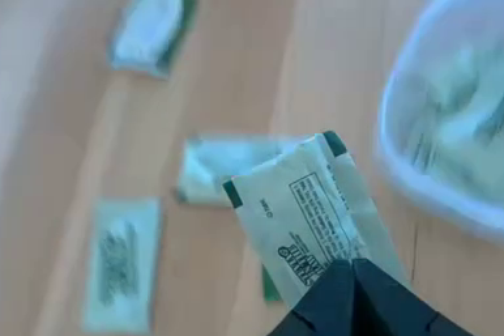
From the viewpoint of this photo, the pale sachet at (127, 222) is 20.3 centimeters away.
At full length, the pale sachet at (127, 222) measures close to 6.1 centimeters.
